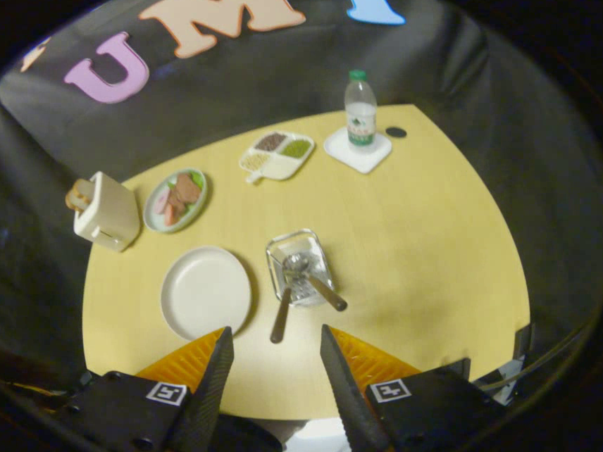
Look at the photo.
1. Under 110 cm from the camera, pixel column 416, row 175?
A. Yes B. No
A
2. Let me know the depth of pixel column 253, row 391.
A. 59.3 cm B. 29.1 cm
B
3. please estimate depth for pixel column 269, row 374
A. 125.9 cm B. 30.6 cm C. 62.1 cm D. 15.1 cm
B
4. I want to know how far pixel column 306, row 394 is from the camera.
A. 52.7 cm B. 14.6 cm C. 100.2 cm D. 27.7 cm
D
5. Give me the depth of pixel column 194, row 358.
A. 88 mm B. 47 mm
A
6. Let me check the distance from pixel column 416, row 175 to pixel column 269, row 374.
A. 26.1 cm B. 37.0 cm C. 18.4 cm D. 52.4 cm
D
